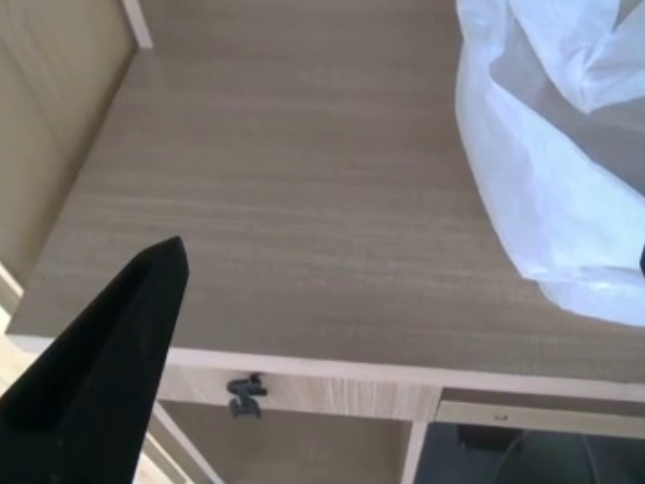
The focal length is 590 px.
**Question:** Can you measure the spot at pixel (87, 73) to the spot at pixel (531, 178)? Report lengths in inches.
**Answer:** 15.9 inches

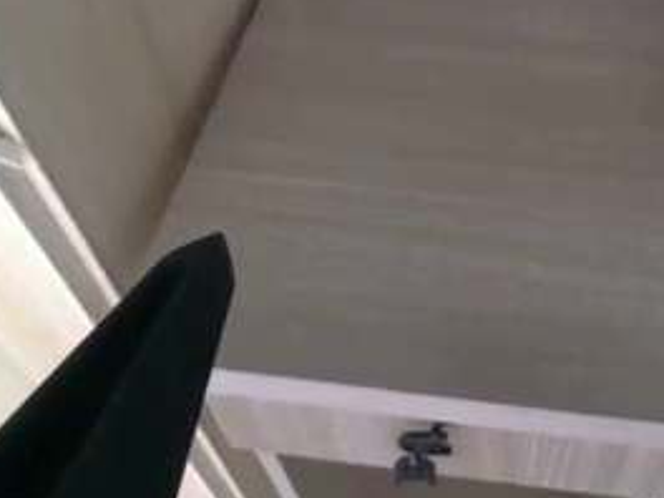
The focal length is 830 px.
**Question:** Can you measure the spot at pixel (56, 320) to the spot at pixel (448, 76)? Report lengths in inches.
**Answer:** 11.3 inches

